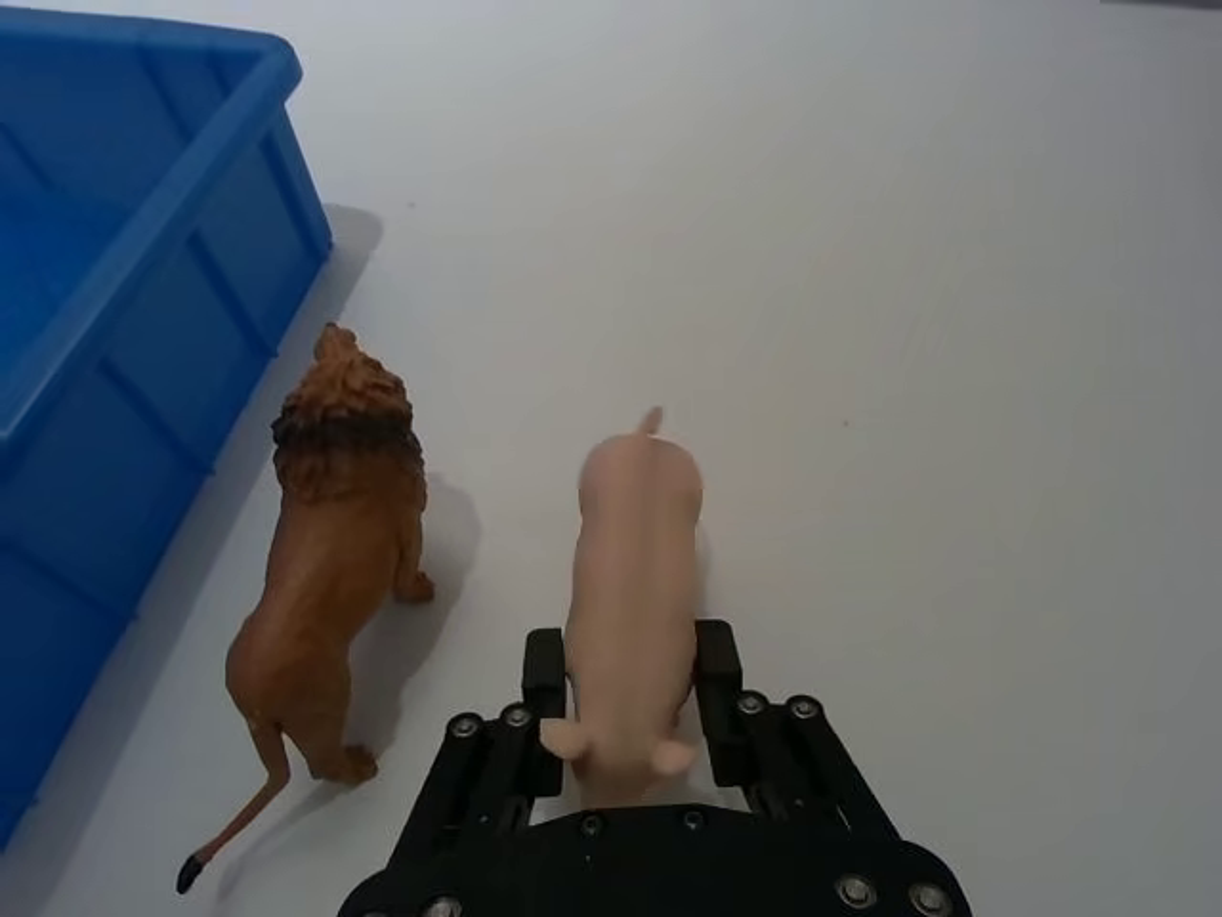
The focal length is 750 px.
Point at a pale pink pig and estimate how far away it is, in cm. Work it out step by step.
Location: (631, 554)
Edges: (571, 606), (697, 609)
Apparent size = √((697 - 571)² + (609 - 606)²) = 126 px
Physical size ≈ 2.8 cm
Depth = focal length · physical size / apparent size = 750 · 2.8 / 126 = 16.7 cm
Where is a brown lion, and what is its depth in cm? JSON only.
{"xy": [346, 554], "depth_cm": 16.0}
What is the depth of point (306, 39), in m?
0.36
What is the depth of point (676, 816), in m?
0.12
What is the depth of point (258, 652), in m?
0.15
